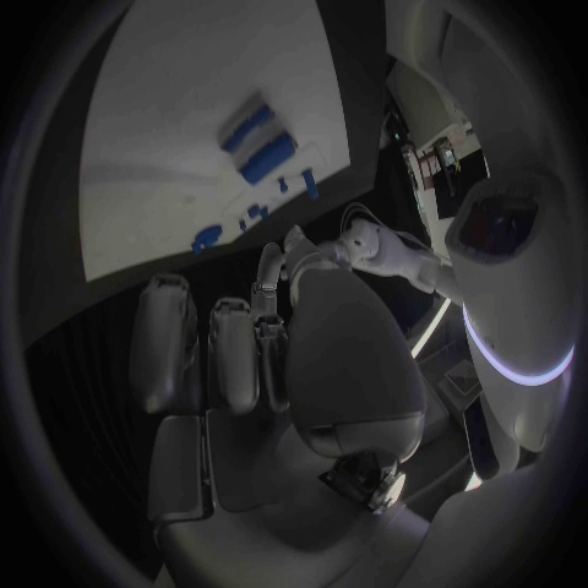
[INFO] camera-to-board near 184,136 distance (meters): 0.104
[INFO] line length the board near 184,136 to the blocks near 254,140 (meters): 0.076
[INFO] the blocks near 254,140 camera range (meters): 0.151
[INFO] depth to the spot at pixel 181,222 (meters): 0.236
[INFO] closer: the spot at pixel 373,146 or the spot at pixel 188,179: spot at pixel 188,179
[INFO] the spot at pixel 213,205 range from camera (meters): 0.249
